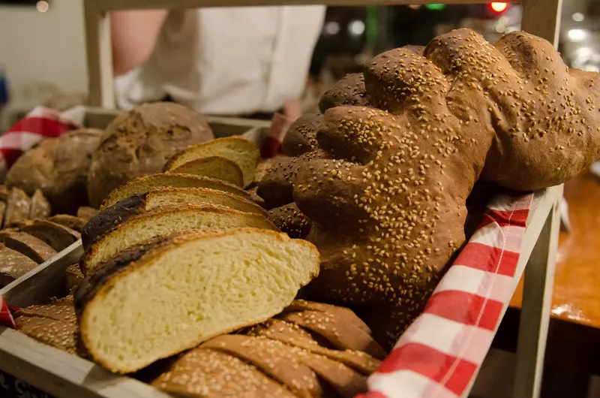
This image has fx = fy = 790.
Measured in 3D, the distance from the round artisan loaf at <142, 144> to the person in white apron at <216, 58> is 2.0 ft.
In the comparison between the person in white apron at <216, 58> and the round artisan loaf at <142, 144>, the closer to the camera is the round artisan loaf.
